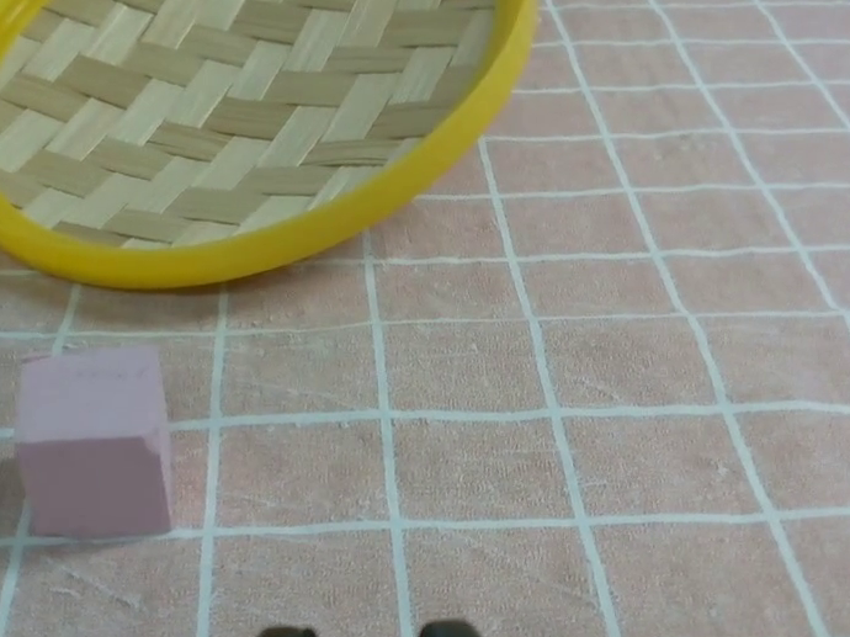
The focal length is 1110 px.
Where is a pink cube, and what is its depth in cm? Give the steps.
Position in the image: (90, 403)
Endpoints: (86, 351), (99, 537)
Apparent size = sqrt((99 - 86)^2 + (537 - 351)^2) = 186 px
Real size ≈ 4.7 cm
Distance = focal length * real size / apparent size = 1110 * 4.7 / 186 = 28.0 cm
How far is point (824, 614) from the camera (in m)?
0.26
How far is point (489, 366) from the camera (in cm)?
33.2
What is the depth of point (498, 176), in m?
0.41
